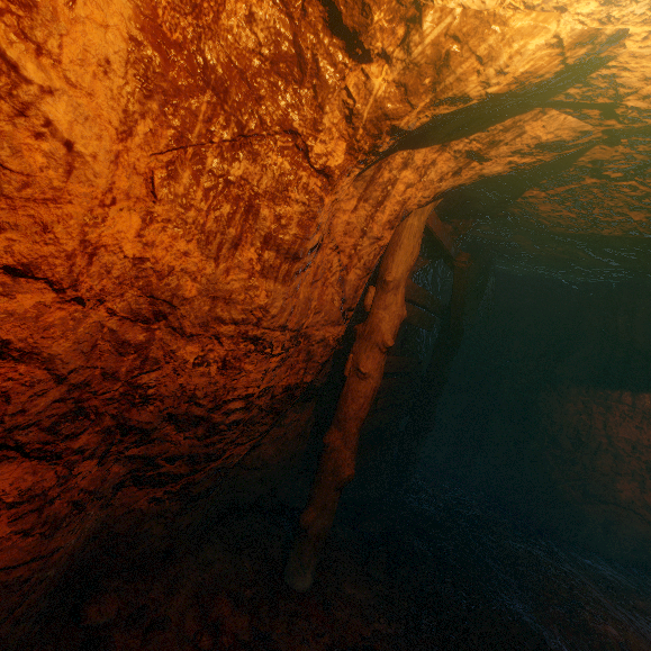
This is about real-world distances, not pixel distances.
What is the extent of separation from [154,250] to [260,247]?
74cm

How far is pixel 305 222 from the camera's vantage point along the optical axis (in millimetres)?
2645

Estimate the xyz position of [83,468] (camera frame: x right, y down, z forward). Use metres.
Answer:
(-1.60, 0.94, 2.39)

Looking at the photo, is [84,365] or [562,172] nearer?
[84,365]

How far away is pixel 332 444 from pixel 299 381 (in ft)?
2.27

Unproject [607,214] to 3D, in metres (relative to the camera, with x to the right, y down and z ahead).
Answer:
(2.82, -1.12, 3.61)

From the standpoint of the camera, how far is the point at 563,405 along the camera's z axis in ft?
22.3

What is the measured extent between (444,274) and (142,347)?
657 cm

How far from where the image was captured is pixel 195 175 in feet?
7.05

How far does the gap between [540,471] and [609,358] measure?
7.89 ft

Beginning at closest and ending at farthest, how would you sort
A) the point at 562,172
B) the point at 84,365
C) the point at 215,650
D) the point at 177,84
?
the point at 177,84
the point at 84,365
the point at 215,650
the point at 562,172

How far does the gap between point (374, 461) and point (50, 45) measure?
577 cm

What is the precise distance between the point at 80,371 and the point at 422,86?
2.62 m

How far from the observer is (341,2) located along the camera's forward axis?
1848mm

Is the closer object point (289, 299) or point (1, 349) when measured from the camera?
point (1, 349)

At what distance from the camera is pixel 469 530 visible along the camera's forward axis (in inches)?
226

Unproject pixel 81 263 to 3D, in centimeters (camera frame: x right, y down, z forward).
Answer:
(-122, -31, 178)

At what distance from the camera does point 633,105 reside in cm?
219

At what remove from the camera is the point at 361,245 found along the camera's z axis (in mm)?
3376

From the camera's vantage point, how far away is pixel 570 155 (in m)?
2.98

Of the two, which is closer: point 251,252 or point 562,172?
point 251,252

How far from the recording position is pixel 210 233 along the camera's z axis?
2.38 meters

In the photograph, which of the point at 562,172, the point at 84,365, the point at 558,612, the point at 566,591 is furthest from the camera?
the point at 566,591
